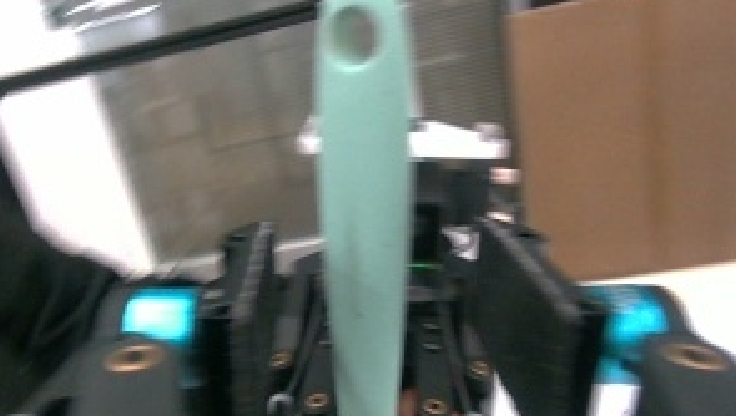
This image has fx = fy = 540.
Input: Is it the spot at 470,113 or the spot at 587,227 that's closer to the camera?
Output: spot at 587,227
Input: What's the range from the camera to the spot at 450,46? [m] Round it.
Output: 2.3
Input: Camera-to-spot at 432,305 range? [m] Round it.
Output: 0.2
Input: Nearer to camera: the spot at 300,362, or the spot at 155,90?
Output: spot at 300,362
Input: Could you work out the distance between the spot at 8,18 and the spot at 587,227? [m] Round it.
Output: 2.4
